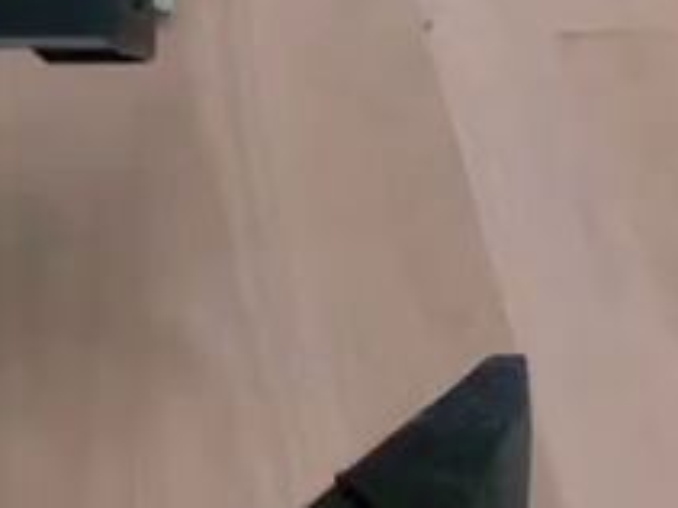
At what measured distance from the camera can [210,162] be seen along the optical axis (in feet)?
1.024

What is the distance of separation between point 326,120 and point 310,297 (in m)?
0.066

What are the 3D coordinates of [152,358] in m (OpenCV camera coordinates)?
(-0.044, 0.025, 0.271)

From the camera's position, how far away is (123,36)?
9.02 inches

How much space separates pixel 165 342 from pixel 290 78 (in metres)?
0.103

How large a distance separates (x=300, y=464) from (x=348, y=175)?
0.093 meters

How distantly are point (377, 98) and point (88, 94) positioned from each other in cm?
8.6

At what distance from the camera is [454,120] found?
1.067 feet

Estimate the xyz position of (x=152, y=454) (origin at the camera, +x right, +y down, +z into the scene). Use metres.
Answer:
(-0.042, 0.046, 0.255)

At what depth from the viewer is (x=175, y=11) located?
0.354m

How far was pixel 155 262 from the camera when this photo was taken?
0.290m

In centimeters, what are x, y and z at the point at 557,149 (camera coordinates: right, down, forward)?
(6.8, -3.3, 31.8)

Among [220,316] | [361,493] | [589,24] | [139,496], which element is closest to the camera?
[361,493]

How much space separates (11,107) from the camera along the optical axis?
0.324 metres

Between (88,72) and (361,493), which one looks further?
(88,72)

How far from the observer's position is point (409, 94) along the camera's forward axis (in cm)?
33.2

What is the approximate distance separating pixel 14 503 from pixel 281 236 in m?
0.094

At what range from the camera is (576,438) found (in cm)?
25.6

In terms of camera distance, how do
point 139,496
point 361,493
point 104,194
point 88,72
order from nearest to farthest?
point 361,493 → point 139,496 → point 104,194 → point 88,72

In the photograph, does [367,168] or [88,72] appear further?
[88,72]

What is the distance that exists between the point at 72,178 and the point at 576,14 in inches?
6.99

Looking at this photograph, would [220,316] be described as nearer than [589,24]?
Yes

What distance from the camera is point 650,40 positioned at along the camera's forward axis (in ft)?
1.159
